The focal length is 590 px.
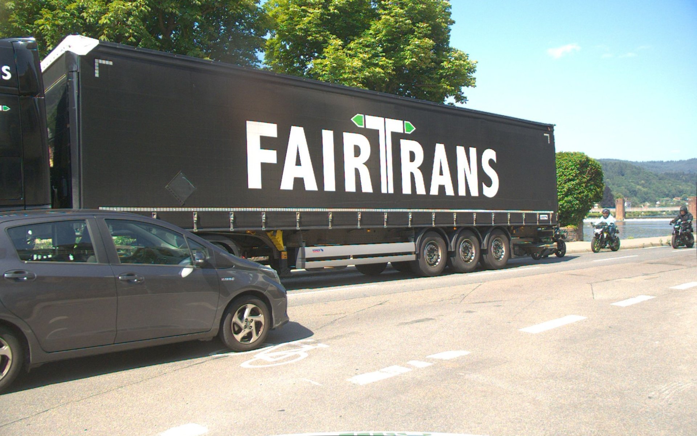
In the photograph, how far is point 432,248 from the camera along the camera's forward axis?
1410 centimetres

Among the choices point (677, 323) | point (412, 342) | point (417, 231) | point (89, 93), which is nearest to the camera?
point (412, 342)

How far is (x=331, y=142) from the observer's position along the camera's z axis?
12.1m

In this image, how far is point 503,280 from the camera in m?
12.7

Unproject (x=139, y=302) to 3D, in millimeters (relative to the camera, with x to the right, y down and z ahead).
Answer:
(-2042, 796, 5571)

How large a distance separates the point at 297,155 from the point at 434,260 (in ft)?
15.0

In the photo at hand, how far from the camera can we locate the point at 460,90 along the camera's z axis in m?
28.1

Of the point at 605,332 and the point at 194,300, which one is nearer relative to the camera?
the point at 194,300

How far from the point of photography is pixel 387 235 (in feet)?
45.1

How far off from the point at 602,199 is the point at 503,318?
24.9m

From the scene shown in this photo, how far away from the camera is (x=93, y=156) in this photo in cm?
901

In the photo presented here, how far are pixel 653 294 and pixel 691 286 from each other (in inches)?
69.0

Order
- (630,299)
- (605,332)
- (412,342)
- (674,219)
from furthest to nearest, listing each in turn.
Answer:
(674,219), (630,299), (605,332), (412,342)

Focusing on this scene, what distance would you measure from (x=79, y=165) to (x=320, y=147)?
455 cm

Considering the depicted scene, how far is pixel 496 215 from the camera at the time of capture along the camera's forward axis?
51.2 feet

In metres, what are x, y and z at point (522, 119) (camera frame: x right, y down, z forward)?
(4.79, -2.58, 16.69)

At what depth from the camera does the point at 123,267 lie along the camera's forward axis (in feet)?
18.8

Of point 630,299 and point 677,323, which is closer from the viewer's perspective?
point 677,323

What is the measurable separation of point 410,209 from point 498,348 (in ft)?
23.1

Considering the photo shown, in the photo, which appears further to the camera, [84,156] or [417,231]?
[417,231]

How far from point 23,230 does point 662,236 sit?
3611 cm

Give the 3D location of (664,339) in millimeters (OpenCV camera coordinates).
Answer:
(3712, 1424, 7017)

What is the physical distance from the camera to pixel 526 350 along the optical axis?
255 inches
